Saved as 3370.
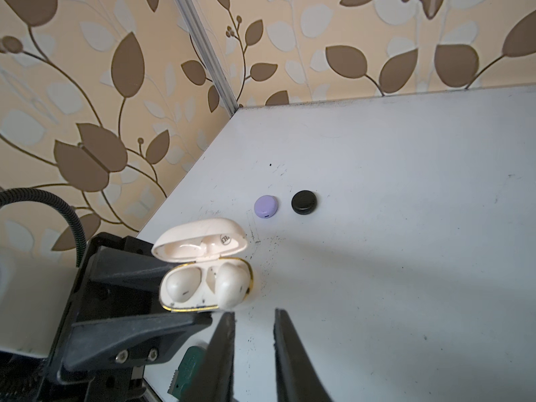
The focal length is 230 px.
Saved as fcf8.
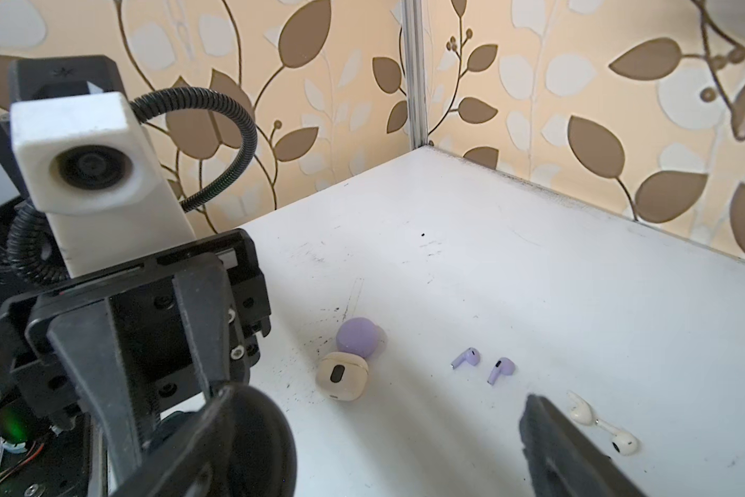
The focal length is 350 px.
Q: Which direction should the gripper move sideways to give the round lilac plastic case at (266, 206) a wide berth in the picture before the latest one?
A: left
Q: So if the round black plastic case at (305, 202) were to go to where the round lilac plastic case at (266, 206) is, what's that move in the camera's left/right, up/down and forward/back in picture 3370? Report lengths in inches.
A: left 2.8; down 0.3; forward 1.2
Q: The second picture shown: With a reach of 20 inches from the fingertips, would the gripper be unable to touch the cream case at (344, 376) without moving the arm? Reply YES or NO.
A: NO
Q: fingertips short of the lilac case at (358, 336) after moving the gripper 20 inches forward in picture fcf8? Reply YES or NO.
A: NO
